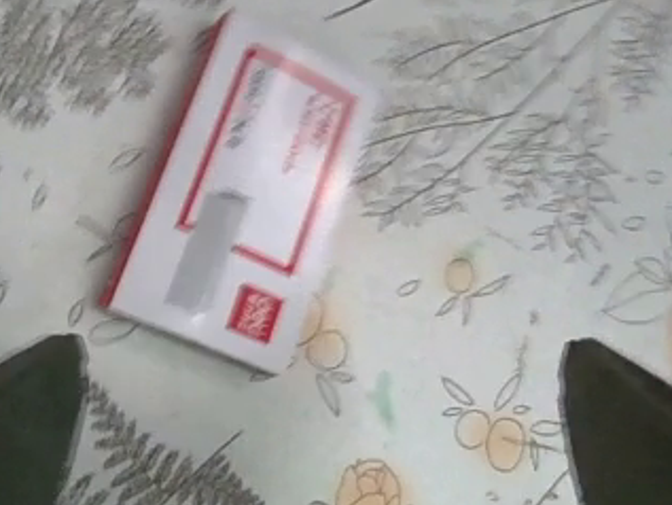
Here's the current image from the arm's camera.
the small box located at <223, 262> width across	3.9 centimeters
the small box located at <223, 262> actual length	6.7 centimeters
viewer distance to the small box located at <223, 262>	18.7 centimeters
